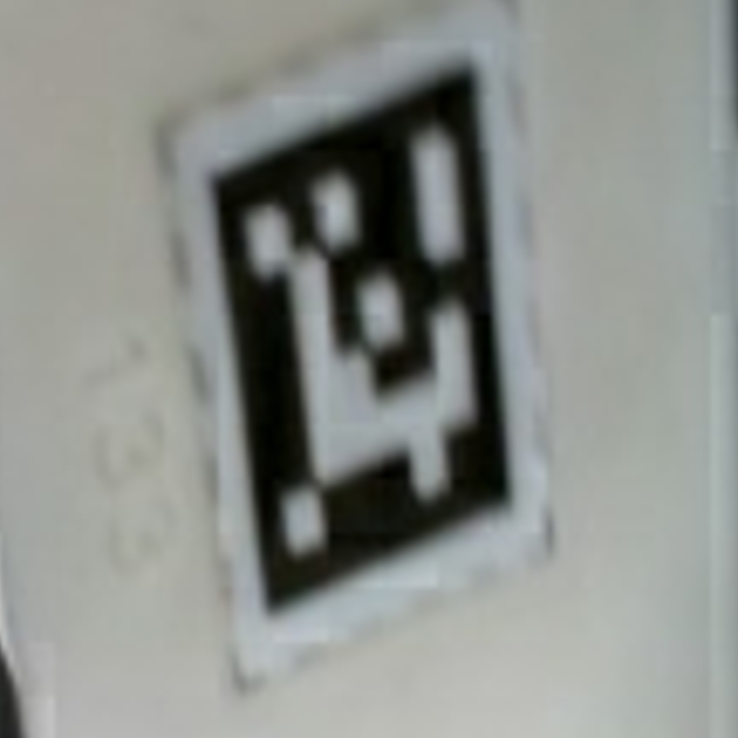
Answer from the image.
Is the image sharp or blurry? Blurry
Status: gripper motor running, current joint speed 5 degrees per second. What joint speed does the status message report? 5 degrees per second
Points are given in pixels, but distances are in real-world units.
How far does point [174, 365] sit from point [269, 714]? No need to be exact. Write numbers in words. Two centimetres.
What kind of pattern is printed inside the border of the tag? Black and white blocky squares
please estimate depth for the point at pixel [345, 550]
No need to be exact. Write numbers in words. Eight centimetres.
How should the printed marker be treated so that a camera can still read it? Keep it flat, clean and uncovered, and avoid scratching or peeling it.
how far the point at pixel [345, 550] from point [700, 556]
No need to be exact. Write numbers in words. Three centimetres.
